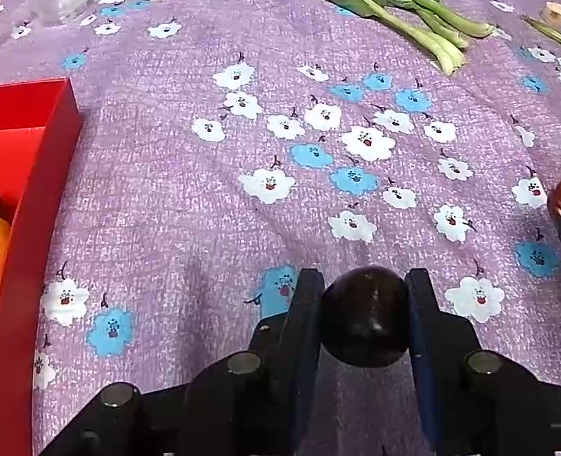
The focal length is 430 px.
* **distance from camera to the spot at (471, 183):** 207 millimeters
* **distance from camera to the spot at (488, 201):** 200 millimeters
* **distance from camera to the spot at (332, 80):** 257 millimeters
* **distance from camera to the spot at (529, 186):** 198 millimeters
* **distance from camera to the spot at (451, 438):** 68 millimeters
